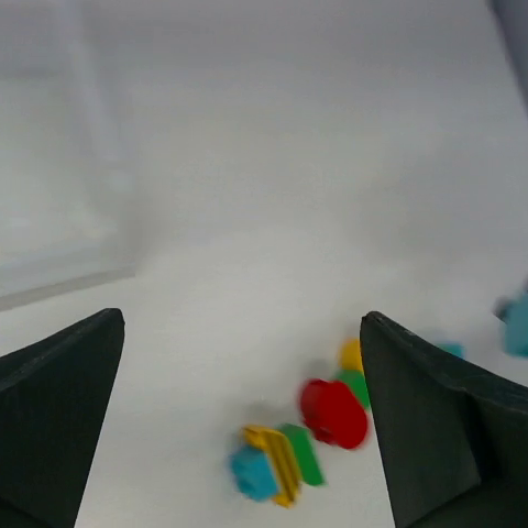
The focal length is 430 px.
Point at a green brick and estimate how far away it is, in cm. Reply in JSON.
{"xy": [298, 435], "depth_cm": 33.7}
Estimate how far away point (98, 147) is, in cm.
34.2
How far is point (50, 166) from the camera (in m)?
0.32
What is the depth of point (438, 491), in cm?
8.5
